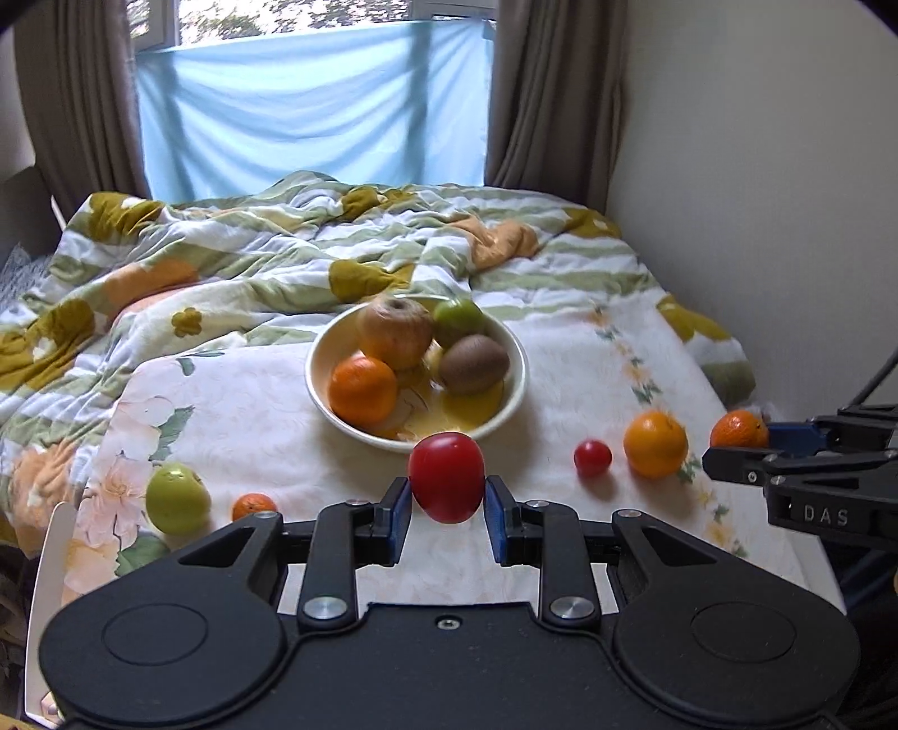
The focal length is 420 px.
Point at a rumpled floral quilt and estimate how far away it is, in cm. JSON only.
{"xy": [270, 259], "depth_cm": 82.9}
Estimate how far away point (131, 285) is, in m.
0.704
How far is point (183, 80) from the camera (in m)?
0.927
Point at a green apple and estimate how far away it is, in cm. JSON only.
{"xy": [177, 497], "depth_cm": 24.4}
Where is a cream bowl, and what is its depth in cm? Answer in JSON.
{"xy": [514, 405], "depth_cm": 33.2}
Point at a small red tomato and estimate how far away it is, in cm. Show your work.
Position in the image: (592, 455)
Endpoints: (574, 466), (611, 450)
Apparent size = sqrt((611 - 574)**2 + (466 - 450)**2) = 40 px
Real size ~ 3.3 cm
Distance = focal length * real size / apparent size = 420 * 3.3 / 40 = 34.6 cm
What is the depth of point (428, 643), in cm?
5.5
